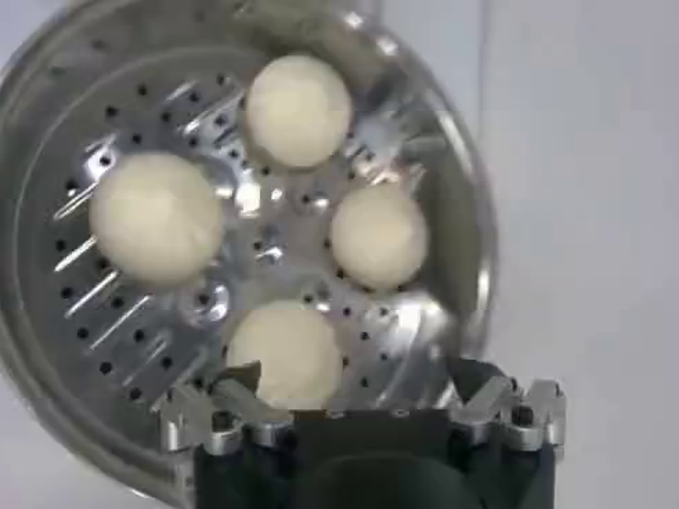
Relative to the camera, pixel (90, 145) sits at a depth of 270 millimeters.
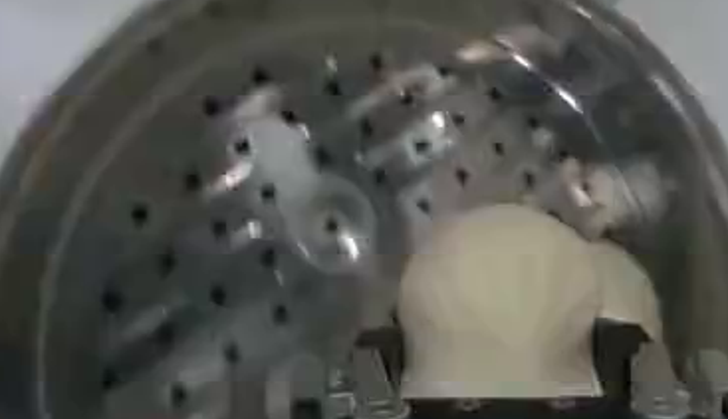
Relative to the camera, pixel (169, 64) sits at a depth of 249 millimeters.
